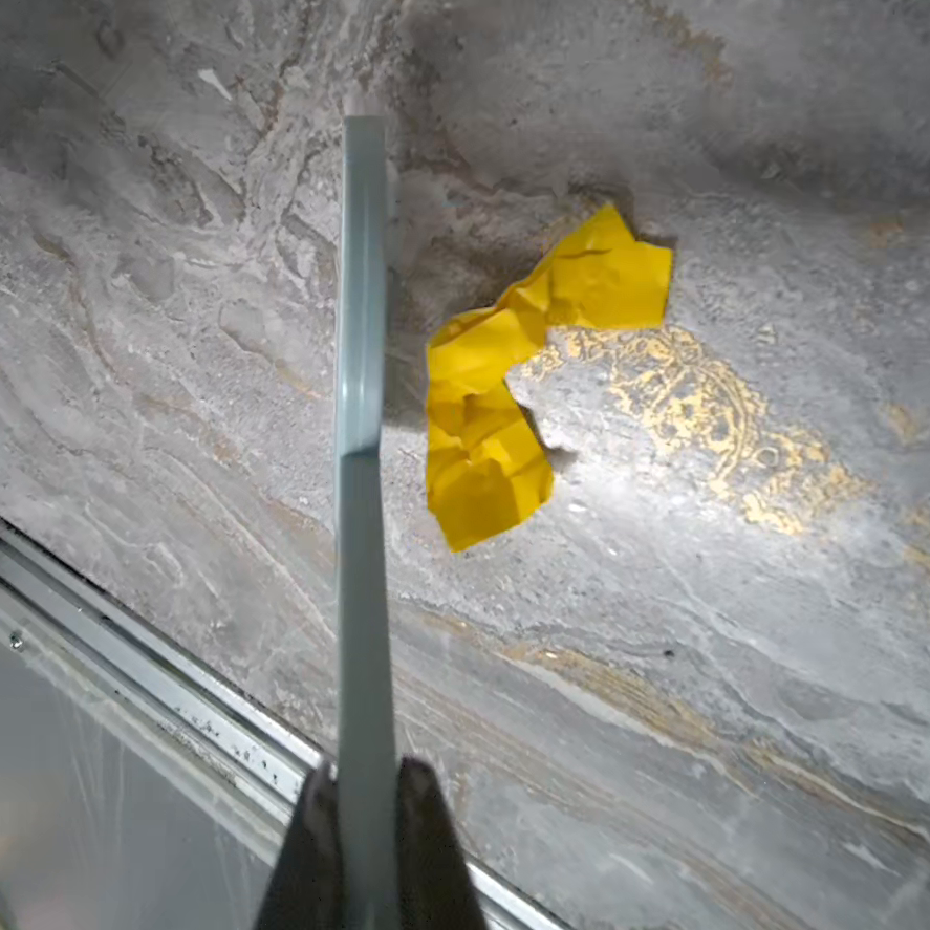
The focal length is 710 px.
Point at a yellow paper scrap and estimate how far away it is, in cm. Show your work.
Position in the image: (600, 282)
Opposite edges: (431, 510), (620, 215)
Size in pixels = √((620 − 431)² + (510 − 215)²) = 350 px
Actual size ≈ 9.5 cm
Depth = focal length × actual size ÷ size in pixels = 710 × 9.5 ÷ 350 = 19.3 cm
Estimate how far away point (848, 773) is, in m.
0.182
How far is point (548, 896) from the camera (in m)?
0.256
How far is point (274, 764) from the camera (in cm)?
32.8
